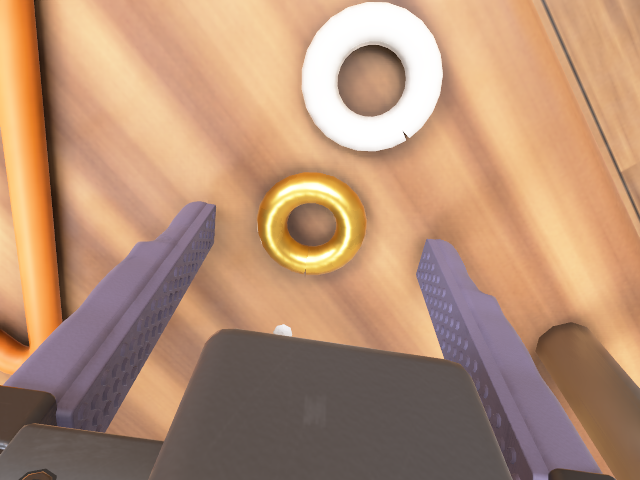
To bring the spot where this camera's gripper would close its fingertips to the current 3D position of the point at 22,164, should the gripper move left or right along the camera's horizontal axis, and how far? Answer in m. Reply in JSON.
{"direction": "left", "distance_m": 0.109}

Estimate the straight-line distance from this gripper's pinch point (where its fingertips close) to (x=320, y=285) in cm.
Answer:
2.9

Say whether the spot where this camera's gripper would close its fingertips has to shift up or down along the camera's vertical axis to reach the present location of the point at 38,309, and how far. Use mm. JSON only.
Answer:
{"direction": "down", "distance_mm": 30}

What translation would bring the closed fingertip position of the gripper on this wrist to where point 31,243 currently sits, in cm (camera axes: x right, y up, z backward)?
(-11.4, -0.1, -0.3)

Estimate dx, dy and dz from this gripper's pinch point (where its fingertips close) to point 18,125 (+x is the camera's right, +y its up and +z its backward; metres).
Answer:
(-0.106, 0.040, 0.017)

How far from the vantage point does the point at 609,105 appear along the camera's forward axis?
89.3 centimetres

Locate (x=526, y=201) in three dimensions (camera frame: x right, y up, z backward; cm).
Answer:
(8.2, 1.5, -17.1)

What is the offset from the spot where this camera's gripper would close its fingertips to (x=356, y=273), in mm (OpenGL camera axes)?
(16, -14, -19)

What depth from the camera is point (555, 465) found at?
0.08 meters

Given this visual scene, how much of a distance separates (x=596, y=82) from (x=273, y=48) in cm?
96.1

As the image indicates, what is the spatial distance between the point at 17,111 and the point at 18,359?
0.382 ft

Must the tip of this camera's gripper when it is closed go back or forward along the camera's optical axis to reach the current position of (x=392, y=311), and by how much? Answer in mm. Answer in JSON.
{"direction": "forward", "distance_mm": 27}

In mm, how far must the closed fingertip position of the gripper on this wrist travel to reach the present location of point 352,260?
23

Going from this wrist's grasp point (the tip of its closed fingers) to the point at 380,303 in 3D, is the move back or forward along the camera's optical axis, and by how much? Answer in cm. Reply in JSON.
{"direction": "forward", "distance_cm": 2.5}

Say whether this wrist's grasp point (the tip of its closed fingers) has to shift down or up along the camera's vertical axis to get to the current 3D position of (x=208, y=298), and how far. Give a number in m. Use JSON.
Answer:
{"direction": "down", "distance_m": 0.026}

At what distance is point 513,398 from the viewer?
0.09 m

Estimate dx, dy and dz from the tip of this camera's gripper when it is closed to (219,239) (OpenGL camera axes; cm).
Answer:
(-4.2, 0.0, -1.3)

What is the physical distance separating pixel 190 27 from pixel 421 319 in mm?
150

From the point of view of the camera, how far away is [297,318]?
19.8 cm

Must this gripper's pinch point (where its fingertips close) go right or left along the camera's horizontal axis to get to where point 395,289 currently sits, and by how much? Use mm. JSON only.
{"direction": "right", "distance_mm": 34}
